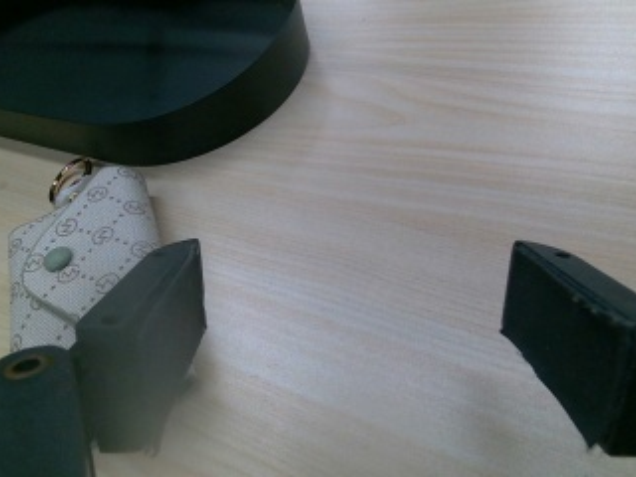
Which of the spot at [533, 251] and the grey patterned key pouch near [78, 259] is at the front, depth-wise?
I'd say the spot at [533, 251].
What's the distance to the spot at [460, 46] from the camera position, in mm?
223 millimetres from the camera.
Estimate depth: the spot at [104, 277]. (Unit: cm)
Around 15.3 centimetres.
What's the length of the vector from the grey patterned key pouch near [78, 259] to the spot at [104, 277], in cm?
~1.6 centimetres
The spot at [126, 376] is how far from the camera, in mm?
It's about 67 millimetres away.
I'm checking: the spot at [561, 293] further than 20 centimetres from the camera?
no
